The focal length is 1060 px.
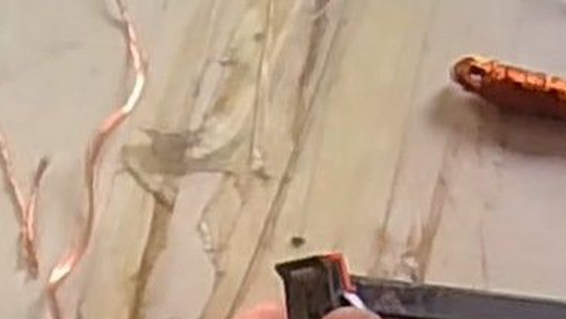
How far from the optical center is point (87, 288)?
322mm

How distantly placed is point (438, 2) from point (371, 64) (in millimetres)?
33

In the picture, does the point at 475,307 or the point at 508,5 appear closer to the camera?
the point at 475,307

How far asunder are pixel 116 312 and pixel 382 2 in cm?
13.7

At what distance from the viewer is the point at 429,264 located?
0.329 m

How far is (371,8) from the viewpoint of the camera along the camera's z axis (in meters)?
0.359

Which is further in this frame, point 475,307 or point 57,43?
point 57,43

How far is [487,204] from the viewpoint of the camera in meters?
0.337

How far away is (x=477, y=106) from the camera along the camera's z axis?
348 millimetres

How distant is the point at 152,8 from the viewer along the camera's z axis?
359 millimetres

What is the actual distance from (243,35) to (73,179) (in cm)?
7.5

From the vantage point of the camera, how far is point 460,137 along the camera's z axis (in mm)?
345

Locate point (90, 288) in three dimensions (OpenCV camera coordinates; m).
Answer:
(-0.059, 0.039, 0.322)

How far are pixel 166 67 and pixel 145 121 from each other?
0.070 ft

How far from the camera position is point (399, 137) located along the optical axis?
344 mm

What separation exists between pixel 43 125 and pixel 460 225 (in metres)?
0.138

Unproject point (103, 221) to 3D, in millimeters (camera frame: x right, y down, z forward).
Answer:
(-56, 19, 330)

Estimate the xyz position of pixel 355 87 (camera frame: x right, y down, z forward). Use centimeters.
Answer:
(2.4, -2.4, 35.0)

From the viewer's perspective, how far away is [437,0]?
0.361 metres

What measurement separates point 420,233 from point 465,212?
16mm
